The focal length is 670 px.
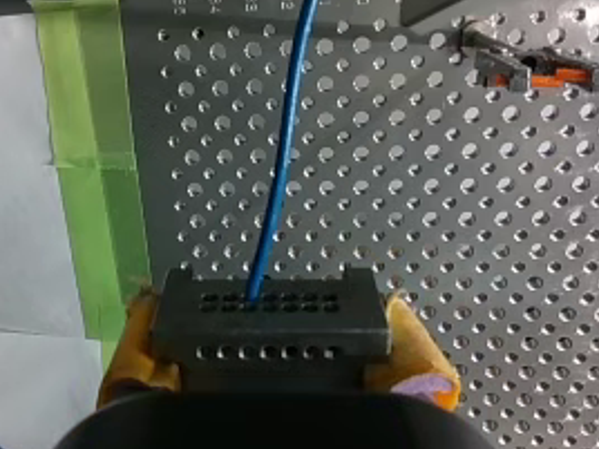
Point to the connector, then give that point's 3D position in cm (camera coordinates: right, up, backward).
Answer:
(269, 322), at (-0.5, -1.8, -11.9)

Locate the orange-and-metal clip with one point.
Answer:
[548, 68]

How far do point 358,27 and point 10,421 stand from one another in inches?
14.32

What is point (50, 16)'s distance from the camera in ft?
1.228

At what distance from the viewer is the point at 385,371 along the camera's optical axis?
0.118m

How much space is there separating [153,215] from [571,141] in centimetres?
24.3

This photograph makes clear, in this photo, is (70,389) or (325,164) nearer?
(325,164)

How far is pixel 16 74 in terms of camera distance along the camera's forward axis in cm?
38.8

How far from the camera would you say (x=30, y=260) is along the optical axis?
42.8cm

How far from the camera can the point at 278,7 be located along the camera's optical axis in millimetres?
366

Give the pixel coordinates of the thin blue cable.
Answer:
(284, 146)

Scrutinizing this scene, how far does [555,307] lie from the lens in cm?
41.2

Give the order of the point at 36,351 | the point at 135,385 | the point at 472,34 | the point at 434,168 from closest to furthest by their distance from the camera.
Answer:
the point at 135,385 → the point at 472,34 → the point at 434,168 → the point at 36,351

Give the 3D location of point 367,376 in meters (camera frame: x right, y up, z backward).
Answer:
(0.012, -0.027, -0.120)

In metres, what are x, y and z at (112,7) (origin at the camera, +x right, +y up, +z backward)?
(-0.104, 0.121, -0.371)

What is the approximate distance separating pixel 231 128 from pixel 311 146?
0.048 metres

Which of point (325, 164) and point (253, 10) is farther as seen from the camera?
point (325, 164)

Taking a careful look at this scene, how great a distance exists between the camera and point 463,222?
1.323 feet

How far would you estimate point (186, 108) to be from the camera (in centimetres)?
38.7

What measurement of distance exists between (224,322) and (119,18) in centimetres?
30.0
